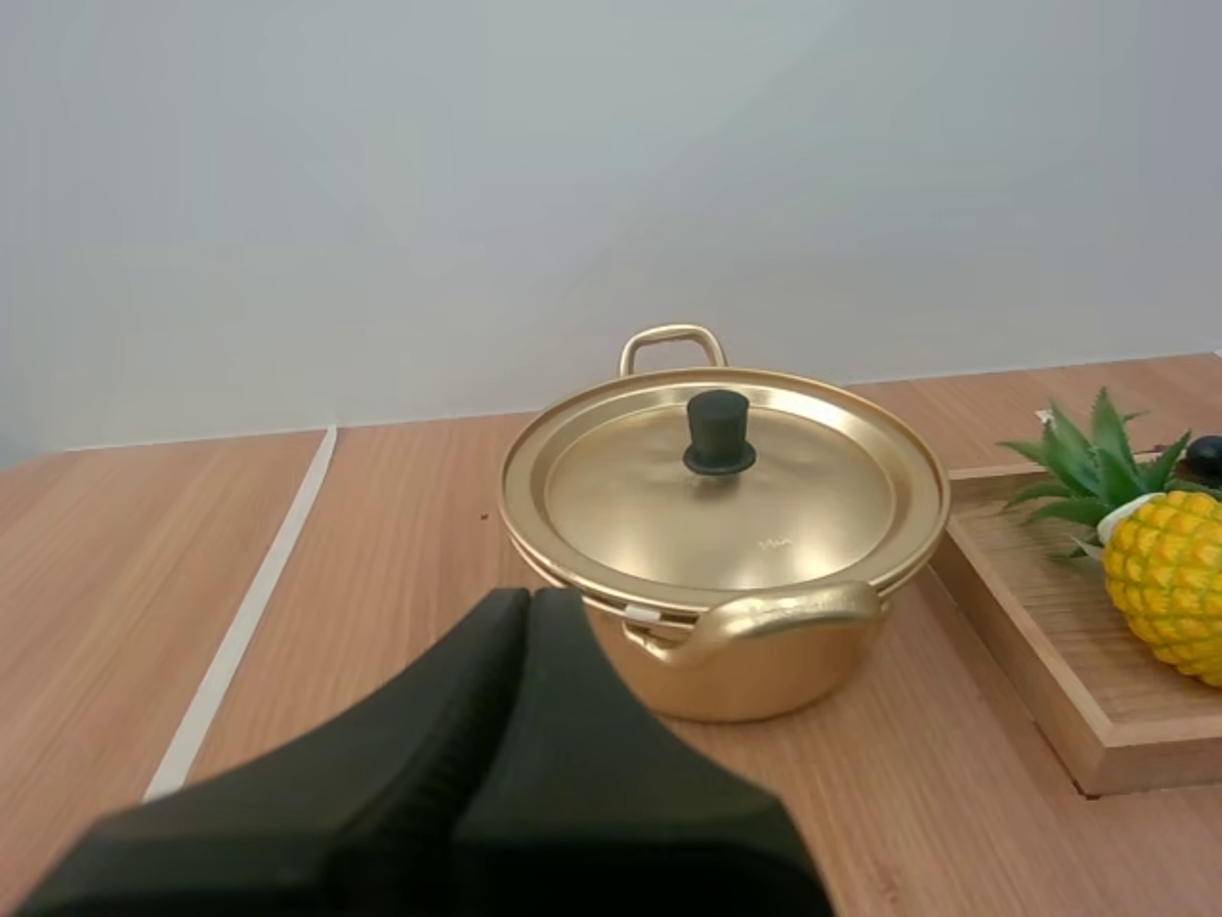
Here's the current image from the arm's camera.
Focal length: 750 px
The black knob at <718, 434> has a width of 2 centimeters.
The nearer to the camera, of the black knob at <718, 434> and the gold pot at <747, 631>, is the gold pot.
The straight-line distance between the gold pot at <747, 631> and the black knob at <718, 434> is 9 centimeters.
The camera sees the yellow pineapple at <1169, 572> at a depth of 26 centimeters.
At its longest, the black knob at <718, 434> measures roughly 3 centimeters.
